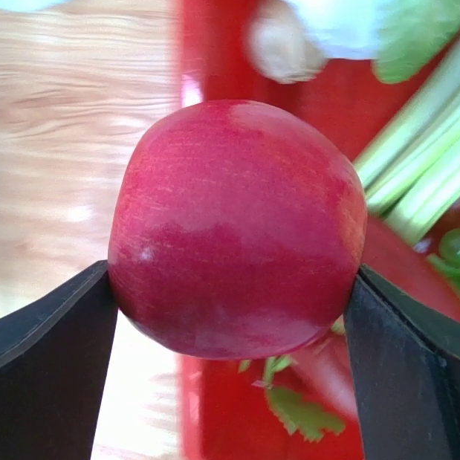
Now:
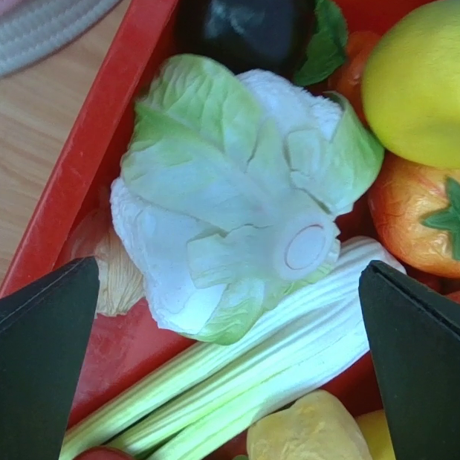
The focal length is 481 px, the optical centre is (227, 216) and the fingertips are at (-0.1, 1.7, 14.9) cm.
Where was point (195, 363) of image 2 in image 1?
[415, 108]
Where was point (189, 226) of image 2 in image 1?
out of view
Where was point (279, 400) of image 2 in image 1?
out of view
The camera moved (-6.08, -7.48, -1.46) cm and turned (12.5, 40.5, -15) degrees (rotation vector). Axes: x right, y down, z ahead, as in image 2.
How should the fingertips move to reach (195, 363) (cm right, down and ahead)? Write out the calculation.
Match in image 1: (415, 108)
Lens distortion: small
Without the rotation = (415, 108) rotated by (-12.5, -40.5, 15) degrees = (69, 224)
Disparity in y = 224 − 363 = -139 px
Pixels from centre = 224 − 216 = 8 px
Depth = (focal length × move down − pixels from centre × move ahead) ÷ disparity = (481 × (-7.48) − 8 × (-1.46)) ÷ (-139) = (-3597.88 − (-11.68)) ÷ (-139) = -3586.2 ÷ (-139) = 25.8 cm
Right of the camera = (x − centre x) × depth ÷ focal length = (195 − 227) × 25.8 ÷ 481 = -1.7 cm
Down from the camera = (y − centre y) × depth ÷ focal length = (363 − 216) × 25.8 ÷ 481 = 7.9 cm
Offset = (right, down, depth) − fingertips = (-1.7, 7.9, 25.8) − (-0.1, 1.7, 14.9) = (-1.6, 6.2, 10.9) cm
Between the fingers? no
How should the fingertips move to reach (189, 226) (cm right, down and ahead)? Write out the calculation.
Match in image 1: out of view, so can't triangulate
Depth by eye ≈ 17.9 cm
Right of the camera = (x − centre x) × depth ÷ focal length = (189 − 227) × 17.9 ÷ 481 = -1.4 cm
Down from the camera = (y − centre y) × depth ÷ focal length = (226 − 216) × 17.9 ÷ 481 = 0.4 cm
Offset = (right, down, depth) − fingertips = (-1.4, 0.4, 17.9) − (-0.1, 1.7, 14.9) = (-1.3, -1.3, 3.0) cm
Between the fingers? no
